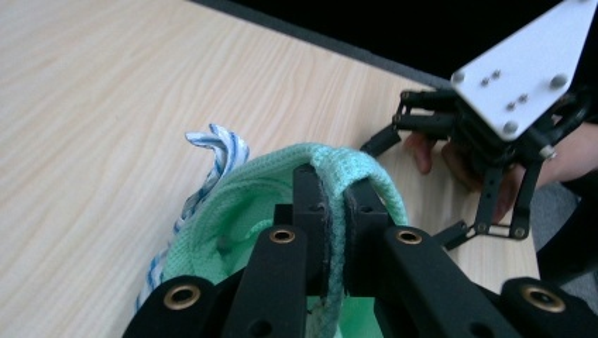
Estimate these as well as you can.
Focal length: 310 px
- Taking depth into account, what's the distance between pixel (255, 83) and pixel (450, 210)? Measure in inches.
- 9.1 inches
- Going by depth from the camera, is pixel (6, 182) the nearer one relative to pixel (450, 210)? (Y/N)
- Y
- Guess how far pixel (50, 123) is from the lens. Measure in inches.
- 10.0 inches
- Does pixel (531, 120) appear deeper in the image than pixel (255, 83)? (Y/N)
- N
